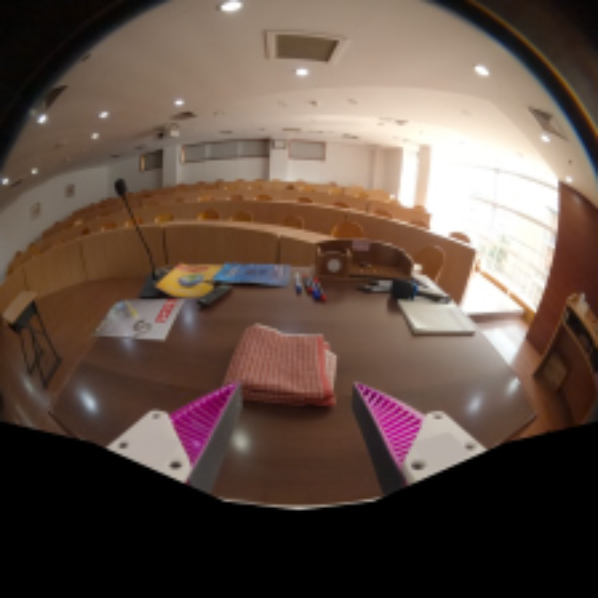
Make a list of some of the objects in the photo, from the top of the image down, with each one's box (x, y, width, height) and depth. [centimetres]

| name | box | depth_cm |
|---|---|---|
| black microphone | [115, 179, 51, 120] | 68.3 |
| wooden chair | [331, 219, 35, 19] | 279.4 |
| wooden desk organizer | [315, 240, 99, 40] | 97.3 |
| wooden chair | [414, 246, 32, 34] | 211.1 |
| blue booklet | [214, 264, 77, 22] | 87.0 |
| yellow booklet | [155, 264, 67, 35] | 79.6 |
| black microphone | [390, 278, 61, 24] | 77.7 |
| black remote control | [198, 286, 34, 21] | 69.9 |
| white notebook | [398, 299, 77, 35] | 67.5 |
| red checkered cloth | [224, 326, 112, 80] | 43.6 |

